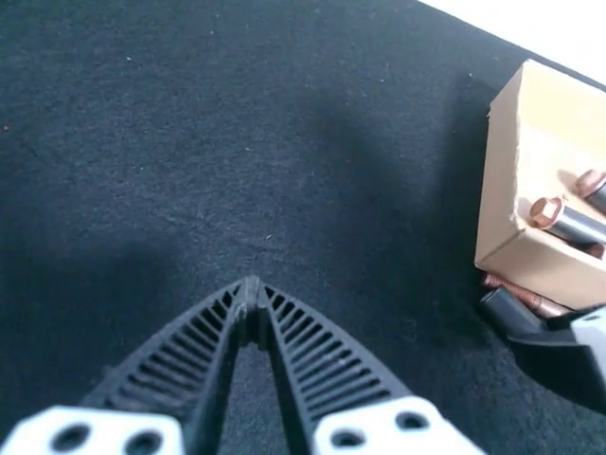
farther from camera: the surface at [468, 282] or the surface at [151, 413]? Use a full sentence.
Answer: Depth comparison of the surface at [468, 282] and the surface at [151, 413]: the farther is the surface at [468, 282].
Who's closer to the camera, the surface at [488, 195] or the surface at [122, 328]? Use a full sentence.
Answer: Of the two, the surface at [488, 195] and the surface at [122, 328], the one nearest the camera is the surface at [122, 328].
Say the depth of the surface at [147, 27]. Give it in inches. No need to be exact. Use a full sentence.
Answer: The depth of the surface at [147, 27] is 11 inches.
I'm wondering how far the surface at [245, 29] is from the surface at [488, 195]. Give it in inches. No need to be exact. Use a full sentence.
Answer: The surface at [488, 195] and the surface at [245, 29] sit about 8 inches from each other.
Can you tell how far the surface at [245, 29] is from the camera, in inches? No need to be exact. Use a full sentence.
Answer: The picture puts the surface at [245, 29] at a depth of 12 inches.
